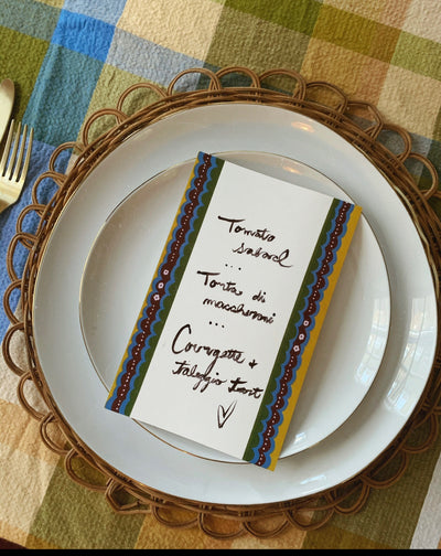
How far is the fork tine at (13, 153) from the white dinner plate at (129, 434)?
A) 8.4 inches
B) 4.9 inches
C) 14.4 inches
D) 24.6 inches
A) 8.4 inches
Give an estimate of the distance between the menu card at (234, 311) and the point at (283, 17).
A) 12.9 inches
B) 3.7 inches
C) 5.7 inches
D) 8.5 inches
D) 8.5 inches
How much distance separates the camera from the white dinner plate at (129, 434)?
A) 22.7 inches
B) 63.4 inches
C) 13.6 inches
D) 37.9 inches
A) 22.7 inches
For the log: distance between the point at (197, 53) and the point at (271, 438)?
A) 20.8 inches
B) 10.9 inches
B) 10.9 inches
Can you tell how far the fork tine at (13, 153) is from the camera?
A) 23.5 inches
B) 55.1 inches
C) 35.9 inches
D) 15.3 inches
A) 23.5 inches
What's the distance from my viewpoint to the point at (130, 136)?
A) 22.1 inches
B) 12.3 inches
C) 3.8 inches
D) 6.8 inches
A) 22.1 inches
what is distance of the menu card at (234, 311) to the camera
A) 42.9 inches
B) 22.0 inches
B) 22.0 inches
